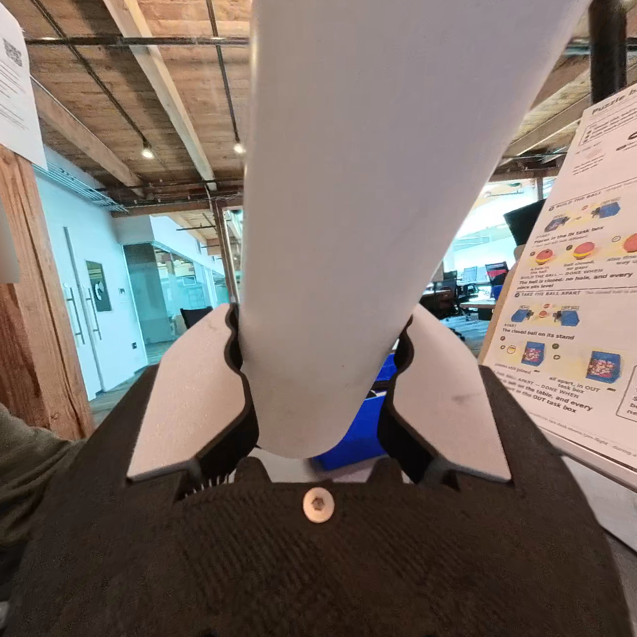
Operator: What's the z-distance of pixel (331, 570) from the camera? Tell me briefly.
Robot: From the viewpoint of this photo, pixel (331, 570) is 4.2 centimetres away.
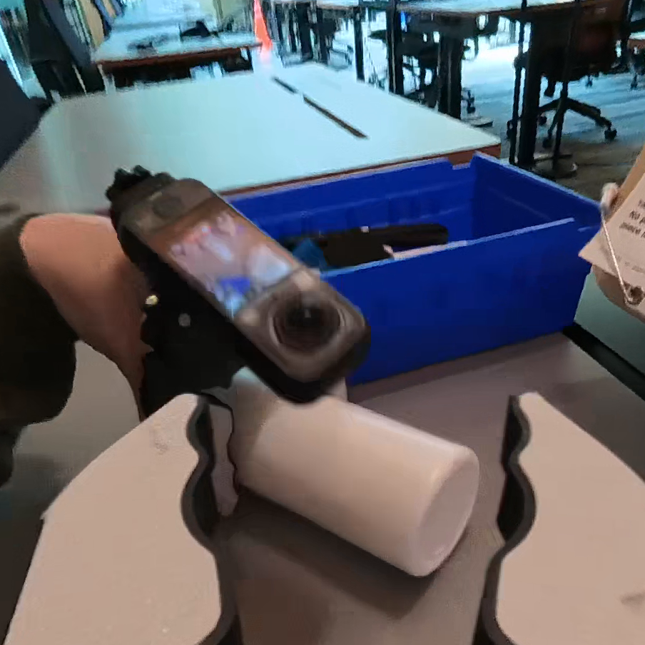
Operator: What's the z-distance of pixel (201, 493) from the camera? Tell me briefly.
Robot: From the viewpoint of this photo, pixel (201, 493) is 9.5 centimetres away.
